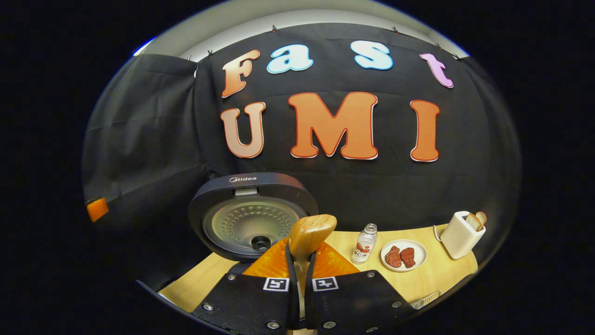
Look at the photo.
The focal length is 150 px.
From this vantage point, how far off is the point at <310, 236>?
9.6 cm
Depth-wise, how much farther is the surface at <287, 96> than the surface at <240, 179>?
40.1 cm
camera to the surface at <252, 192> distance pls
18.4 cm
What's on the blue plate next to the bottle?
The plate is white, not blue, and it has reddish-brown pieces on it that look like food.
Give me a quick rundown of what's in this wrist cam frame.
Fisheye view of a light wood table against a black cloth backdrop with big colored letters on it. An open Midea cooker sits on the left, with a small clear bottle, a plate of brown food-like pieces and a white holder to the right. The gripper is at the bottom with a wooden piece between its orange-and-black fingers.
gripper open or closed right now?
Mostly closed, around a wooden piece
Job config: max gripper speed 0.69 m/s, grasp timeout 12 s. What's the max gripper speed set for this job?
Max gripper speed is set to 0.69 m/s.
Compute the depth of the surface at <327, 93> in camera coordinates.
53.8 cm
